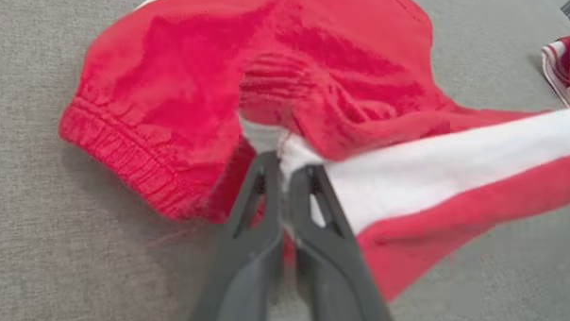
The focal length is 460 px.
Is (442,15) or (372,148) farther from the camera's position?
(442,15)

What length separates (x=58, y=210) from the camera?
204mm

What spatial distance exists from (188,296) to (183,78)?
0.333 ft

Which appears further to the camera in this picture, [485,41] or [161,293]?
[485,41]

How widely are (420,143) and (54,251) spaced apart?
15.4 cm

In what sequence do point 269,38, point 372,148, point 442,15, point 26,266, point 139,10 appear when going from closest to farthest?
point 372,148, point 26,266, point 139,10, point 269,38, point 442,15

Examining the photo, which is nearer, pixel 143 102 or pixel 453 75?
pixel 143 102

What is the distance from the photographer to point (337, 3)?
0.331m

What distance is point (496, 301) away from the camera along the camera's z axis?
294 millimetres

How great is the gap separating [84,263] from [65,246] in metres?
0.010

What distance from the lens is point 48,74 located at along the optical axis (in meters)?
0.230

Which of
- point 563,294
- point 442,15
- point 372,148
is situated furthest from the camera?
point 442,15

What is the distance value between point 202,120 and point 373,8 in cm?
19.2

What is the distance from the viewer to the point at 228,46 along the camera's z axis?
259 mm

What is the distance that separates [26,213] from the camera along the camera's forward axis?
198 millimetres

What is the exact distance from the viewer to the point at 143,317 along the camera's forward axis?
20.2cm

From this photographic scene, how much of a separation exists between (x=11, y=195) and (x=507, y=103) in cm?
37.1

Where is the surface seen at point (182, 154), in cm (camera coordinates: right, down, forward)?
(-4.6, -0.3, 21.4)

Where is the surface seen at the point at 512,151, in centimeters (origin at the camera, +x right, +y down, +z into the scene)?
(6.5, -0.2, 13.3)

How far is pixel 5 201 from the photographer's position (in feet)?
0.646

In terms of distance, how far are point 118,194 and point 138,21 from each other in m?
0.084

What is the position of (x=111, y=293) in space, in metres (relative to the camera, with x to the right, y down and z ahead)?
(-0.071, 0.054, 0.201)

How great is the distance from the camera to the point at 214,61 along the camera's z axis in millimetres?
249
